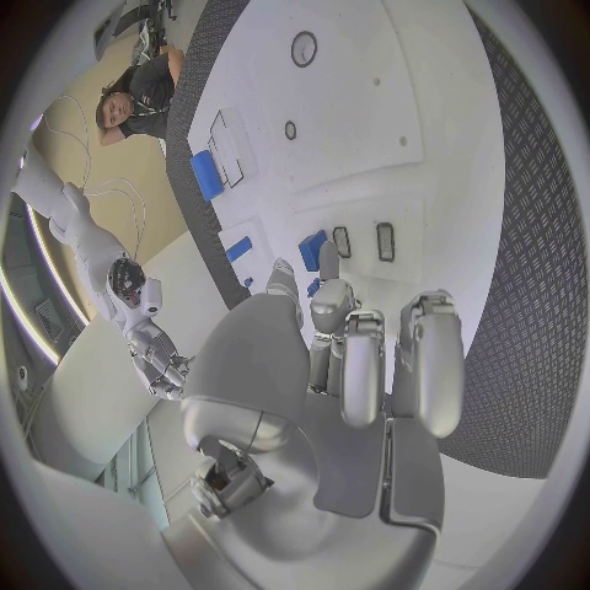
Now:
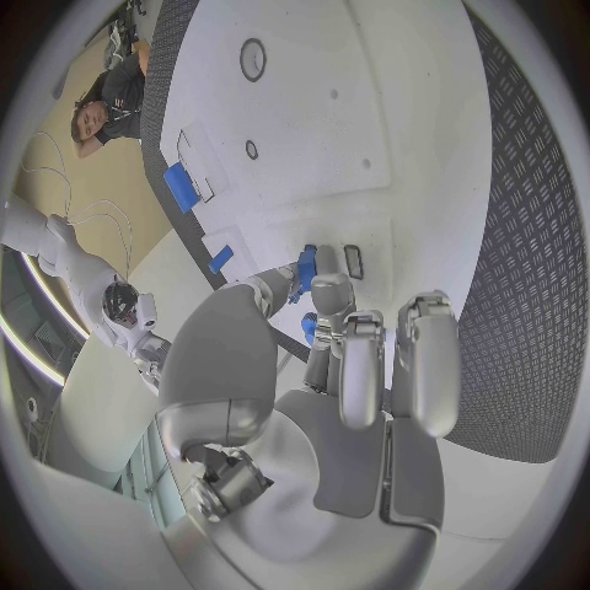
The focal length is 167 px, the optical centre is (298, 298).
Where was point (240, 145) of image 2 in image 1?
[279, 126]
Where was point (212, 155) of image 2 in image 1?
[245, 139]
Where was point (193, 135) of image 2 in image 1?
[229, 120]
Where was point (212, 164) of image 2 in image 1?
[244, 147]
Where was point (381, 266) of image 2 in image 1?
[412, 246]
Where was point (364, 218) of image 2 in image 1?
[398, 195]
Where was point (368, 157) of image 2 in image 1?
[405, 135]
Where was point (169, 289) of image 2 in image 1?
[175, 291]
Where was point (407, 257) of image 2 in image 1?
[437, 236]
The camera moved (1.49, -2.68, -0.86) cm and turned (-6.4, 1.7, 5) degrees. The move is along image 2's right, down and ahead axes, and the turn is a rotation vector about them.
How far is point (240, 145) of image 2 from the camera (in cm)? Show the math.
Match in image 1: (279, 126)
Lens distortion: too large to triangulate
Depth by eye ≈ 10.4 cm
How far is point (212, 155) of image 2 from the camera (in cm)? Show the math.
Match in image 1: (245, 139)
Lens distortion: too large to triangulate
Depth by eye ≈ 12.9 cm
